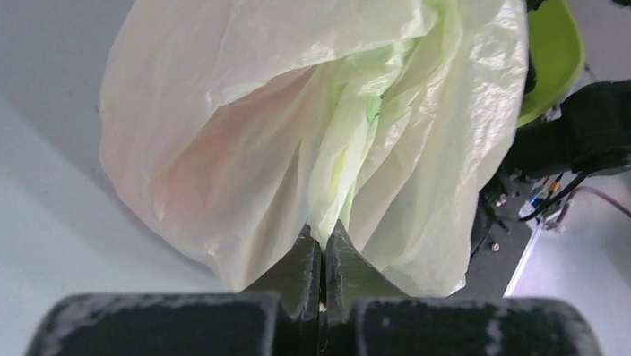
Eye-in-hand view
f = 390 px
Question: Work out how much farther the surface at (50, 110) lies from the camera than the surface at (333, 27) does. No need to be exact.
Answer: 0.12 metres

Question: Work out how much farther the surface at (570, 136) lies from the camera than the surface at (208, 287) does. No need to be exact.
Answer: 0.11 metres

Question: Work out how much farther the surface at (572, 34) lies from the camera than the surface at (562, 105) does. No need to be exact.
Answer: 0.08 metres

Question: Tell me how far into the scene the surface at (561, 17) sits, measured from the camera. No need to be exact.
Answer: 0.47 metres

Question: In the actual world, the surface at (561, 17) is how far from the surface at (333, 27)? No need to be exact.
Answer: 0.48 metres

